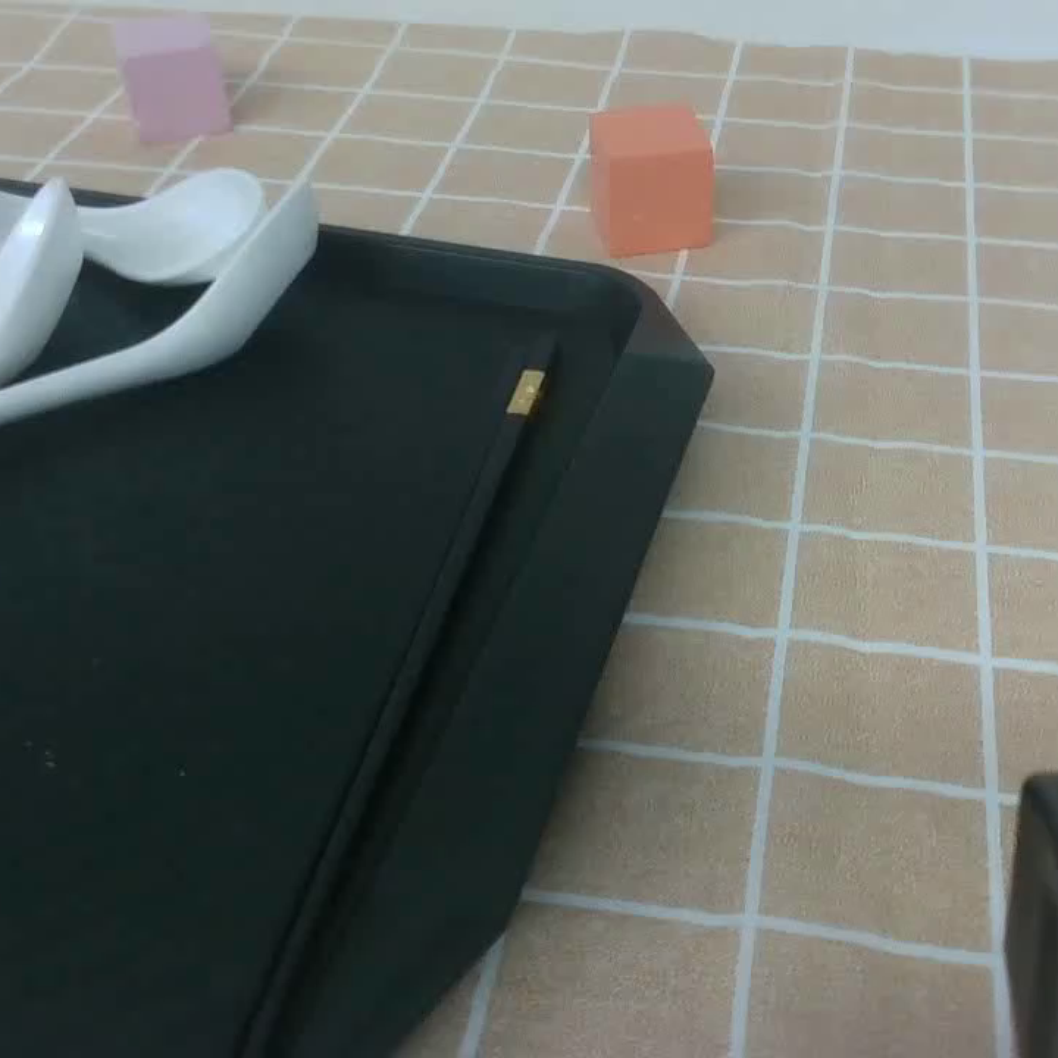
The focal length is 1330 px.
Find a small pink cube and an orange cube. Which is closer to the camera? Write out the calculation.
Small pink cube: pixel (175, 100), depth ≈ 49.9 cm
Orange cube: pixel (651, 152), depth ≈ 42.7 cm
Compare the depths: 42.7 < 49.9
Answer: orange cube
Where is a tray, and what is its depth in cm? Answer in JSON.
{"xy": [253, 916], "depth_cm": 26.6}
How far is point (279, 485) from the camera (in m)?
0.361
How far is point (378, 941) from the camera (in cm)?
24.1
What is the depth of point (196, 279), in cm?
40.7
